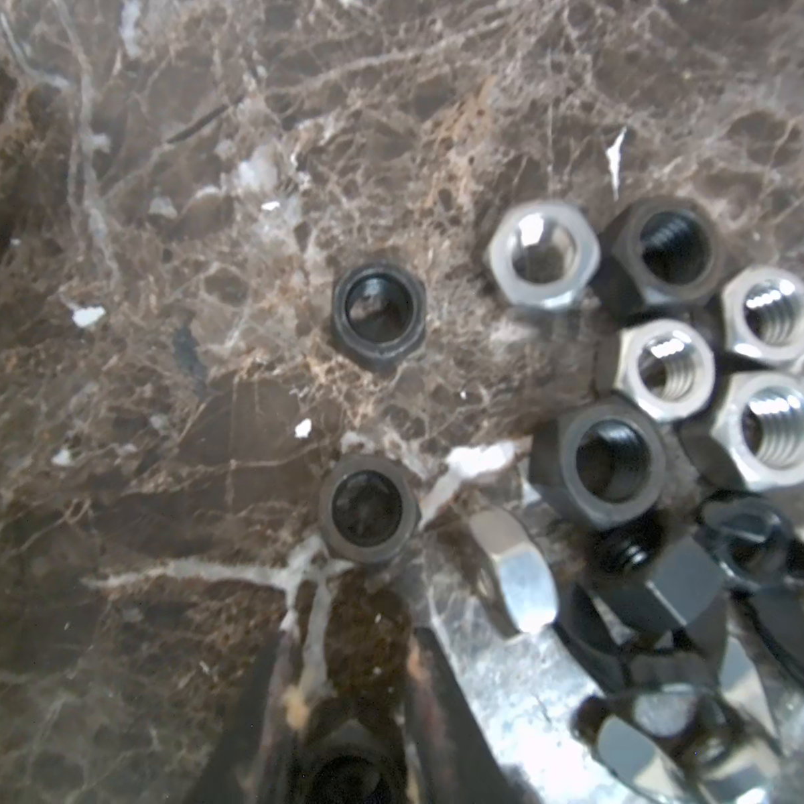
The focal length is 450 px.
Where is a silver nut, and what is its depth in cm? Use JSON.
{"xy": [658, 358], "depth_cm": 10.5}
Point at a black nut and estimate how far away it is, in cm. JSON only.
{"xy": [595, 470], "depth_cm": 10.2}
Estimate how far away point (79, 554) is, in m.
0.100
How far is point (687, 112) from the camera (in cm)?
11.8
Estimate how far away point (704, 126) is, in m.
0.118
